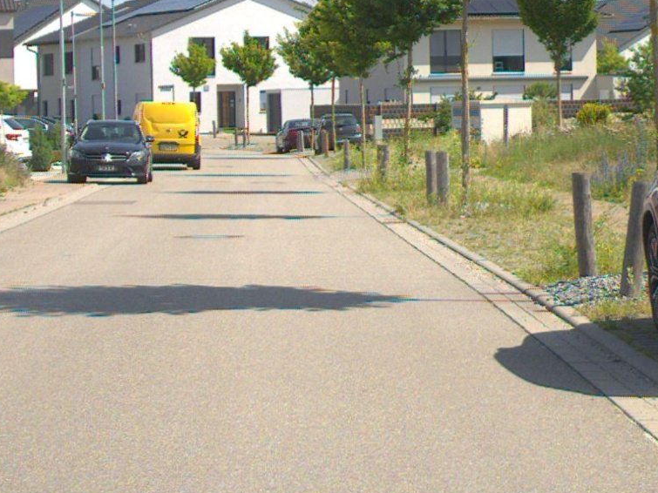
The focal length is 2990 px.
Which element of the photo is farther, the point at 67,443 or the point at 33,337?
the point at 33,337

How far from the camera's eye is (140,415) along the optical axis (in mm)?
14325

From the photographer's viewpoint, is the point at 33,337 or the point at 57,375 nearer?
the point at 57,375

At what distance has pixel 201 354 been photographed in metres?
17.5

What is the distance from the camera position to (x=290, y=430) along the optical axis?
13598 millimetres

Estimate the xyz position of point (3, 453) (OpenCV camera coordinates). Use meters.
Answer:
(-1.38, 0.87, 12.76)

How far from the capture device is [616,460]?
1249 centimetres

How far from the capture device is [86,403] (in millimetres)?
14726

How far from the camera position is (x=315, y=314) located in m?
20.5

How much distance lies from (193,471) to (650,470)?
1.85 m

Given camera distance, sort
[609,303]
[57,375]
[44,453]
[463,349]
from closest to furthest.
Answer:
[44,453] → [57,375] → [463,349] → [609,303]

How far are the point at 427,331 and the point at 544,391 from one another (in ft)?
13.3

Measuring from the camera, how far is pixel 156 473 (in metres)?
12.1

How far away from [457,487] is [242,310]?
9542 mm

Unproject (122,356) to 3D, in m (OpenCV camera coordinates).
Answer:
(-1.20, 0.64, 17.47)

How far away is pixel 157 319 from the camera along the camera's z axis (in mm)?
20418

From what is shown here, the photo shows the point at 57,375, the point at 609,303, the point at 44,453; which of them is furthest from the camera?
the point at 609,303

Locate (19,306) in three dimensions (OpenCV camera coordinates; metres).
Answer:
(-2.18, 0.42, 21.12)

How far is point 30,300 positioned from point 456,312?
3.32 m

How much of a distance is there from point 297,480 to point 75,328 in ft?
25.6

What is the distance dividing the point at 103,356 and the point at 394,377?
211 cm

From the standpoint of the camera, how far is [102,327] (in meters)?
19.5

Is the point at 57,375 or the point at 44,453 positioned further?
the point at 57,375
